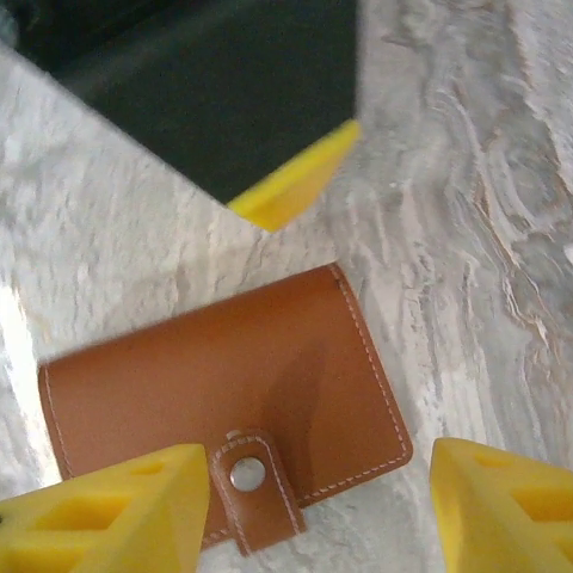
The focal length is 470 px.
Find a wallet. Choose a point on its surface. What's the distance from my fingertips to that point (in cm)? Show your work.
Where the fingertips would meet: at (319, 463), depth ≈ 9.3 cm
Wallet: at (269, 376), depth ≈ 15.0 cm
Ahead = object depth - fingertip depth = 15.0 - 9.3 = 5.7 cm
Right of the fingertips ≈ -1.6 cm
Down from the fingertips ≈ -0.7 cm
Straight-line distance = √(ahead² + right² + down²) = √(5.7² + (-1.6)² + (-0.7)²) = 6.0 cm
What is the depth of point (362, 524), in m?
0.164
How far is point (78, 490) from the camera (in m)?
0.071
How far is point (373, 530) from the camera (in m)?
0.163
